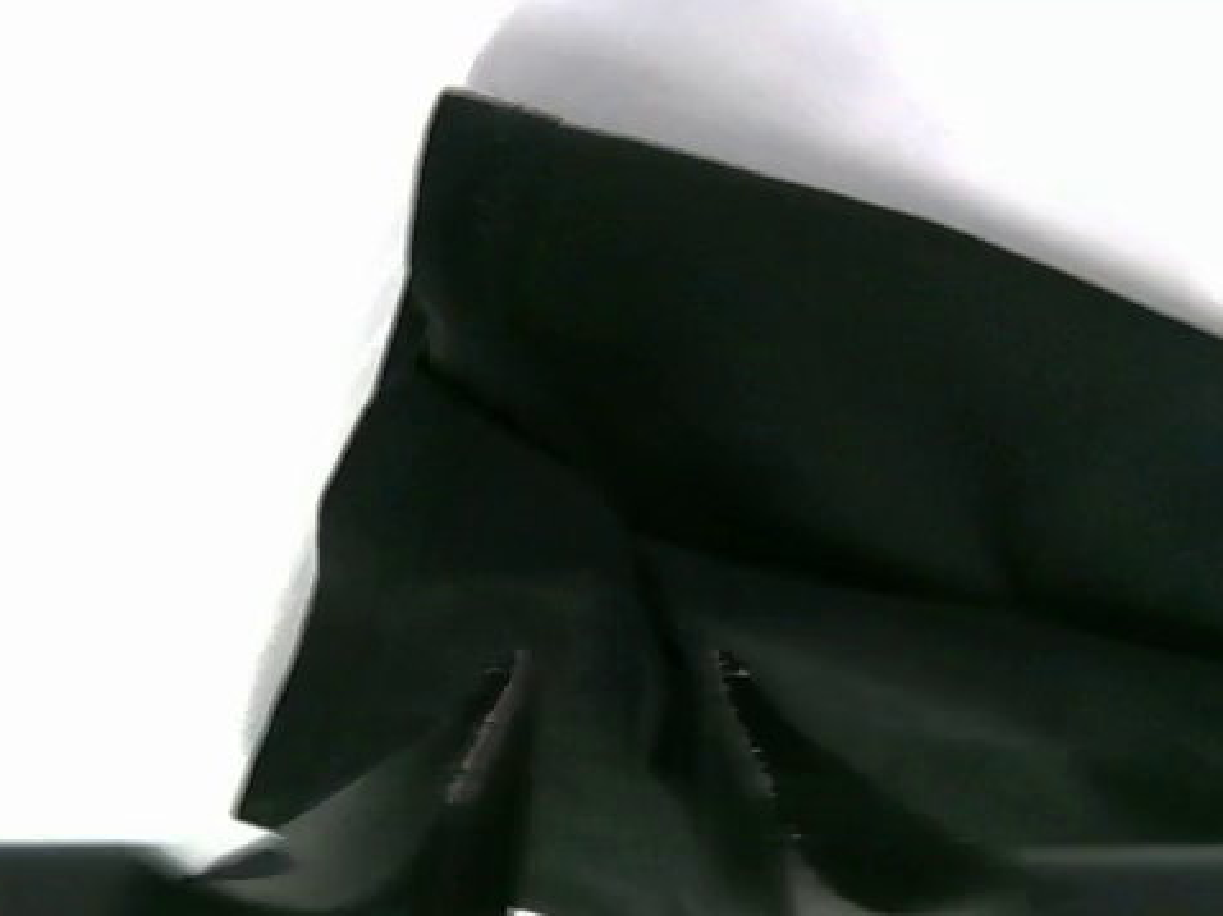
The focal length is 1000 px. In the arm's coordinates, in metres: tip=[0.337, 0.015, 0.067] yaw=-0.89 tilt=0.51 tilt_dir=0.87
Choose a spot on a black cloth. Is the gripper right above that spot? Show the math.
Black cloth: at (1080, 566)
Spot straight below the gripper: (633, 547)
Offset right in the image: about 0.086 m
Offset up in the image: about -0.002 m
Image right, in the arm's axes = (cos(yaw), sin(yaw)) = (cos(-0.89), sin(-0.89)) = (0.629, -0.777)
Image up, in the arm's axes = (-sin(yaw), cos(yaw)) = (0.777, 0.629)
Move = offset right * image right + offset up * image up = 0.086 * (0.629, -0.777) + (-0.002) * (0.777, 0.629) = (0.053, -0.068) m
Goal = tip + move = (0.337, 0.015) + (0.053, -0.068) = (0.390, -0.053) m
Length of the move = sqrt(0.053^2 + (-0.068)^2) = 0.086 m
Lined up (within 0.02 m)? 0.086 >= 0.02, so no
